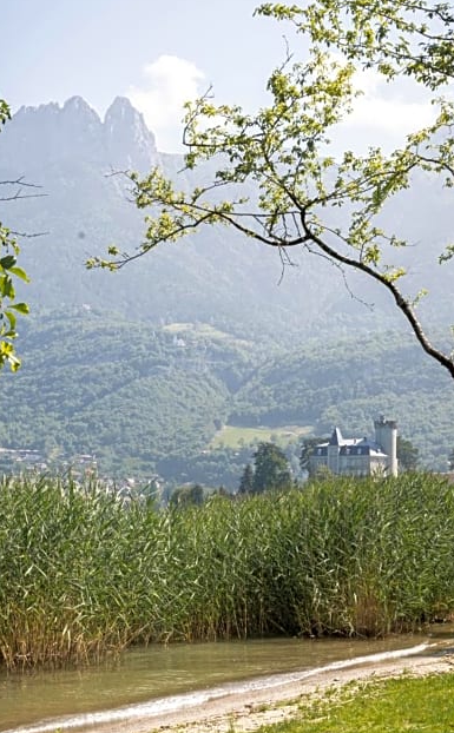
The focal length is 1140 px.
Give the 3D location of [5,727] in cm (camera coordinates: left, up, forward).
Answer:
(295, -480, 1483)

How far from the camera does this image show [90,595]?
827 inches

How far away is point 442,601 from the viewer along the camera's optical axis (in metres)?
27.4

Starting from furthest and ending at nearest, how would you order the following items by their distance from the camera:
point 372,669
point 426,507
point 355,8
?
point 426,507 > point 372,669 > point 355,8

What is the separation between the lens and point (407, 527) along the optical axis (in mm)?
25927

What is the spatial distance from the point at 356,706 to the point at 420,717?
69.2 inches

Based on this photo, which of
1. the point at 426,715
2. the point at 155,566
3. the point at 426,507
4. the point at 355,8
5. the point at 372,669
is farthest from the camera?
the point at 426,507

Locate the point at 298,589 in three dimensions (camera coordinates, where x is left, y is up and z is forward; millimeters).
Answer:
(-1616, -5015, 25297)

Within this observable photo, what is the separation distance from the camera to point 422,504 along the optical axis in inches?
1089

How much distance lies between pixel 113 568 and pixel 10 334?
1804cm

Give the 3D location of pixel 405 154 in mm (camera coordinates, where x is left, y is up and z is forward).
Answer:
(-1231, 1460, 7972)

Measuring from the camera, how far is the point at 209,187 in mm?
7817

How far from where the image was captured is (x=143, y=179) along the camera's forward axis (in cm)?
840

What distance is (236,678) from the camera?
19.3 m

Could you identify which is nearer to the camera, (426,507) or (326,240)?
(326,240)

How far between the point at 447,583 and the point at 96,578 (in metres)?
9.91

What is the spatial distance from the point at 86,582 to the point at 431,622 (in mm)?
10042

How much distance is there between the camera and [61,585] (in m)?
20.5

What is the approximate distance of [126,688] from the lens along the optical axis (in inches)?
710

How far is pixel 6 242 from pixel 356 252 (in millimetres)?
4275

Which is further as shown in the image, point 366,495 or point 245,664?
point 366,495

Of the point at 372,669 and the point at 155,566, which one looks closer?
the point at 372,669

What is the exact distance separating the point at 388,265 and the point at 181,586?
17.0 meters
